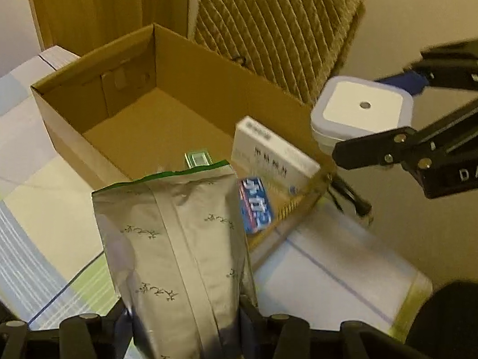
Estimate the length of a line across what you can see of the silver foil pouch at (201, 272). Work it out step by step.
Actual size ≈ 5.1 cm
Endpoints: (119, 294), (248, 260)
Apparent size = √((248 − 119)² + (294 − 260)²) = 133 px
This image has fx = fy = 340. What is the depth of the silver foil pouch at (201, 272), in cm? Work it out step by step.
Depth = focal length × actual size ÷ apparent size = 340 × 5.1 ÷ 133 = 13.0 cm
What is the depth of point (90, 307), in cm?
37.4
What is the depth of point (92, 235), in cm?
42.6
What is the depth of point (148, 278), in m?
0.120
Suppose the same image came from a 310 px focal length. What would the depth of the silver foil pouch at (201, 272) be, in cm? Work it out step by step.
Depth = focal length × actual size ÷ apparent size = 310 × 5.1 ÷ 133 = 11.9 cm
